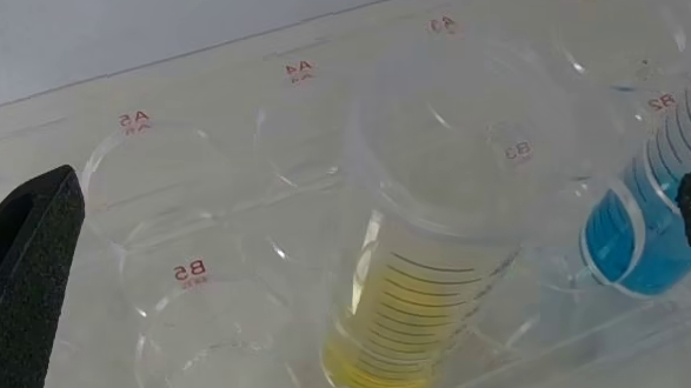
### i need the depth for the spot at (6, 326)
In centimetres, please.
8.8 centimetres

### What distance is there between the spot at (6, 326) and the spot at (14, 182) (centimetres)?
15.1 centimetres

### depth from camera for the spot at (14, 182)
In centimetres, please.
22.6 centimetres

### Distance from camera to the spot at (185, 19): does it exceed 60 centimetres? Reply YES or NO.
NO

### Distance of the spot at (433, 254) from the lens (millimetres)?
107 millimetres

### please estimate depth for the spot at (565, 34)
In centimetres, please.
27.4 centimetres

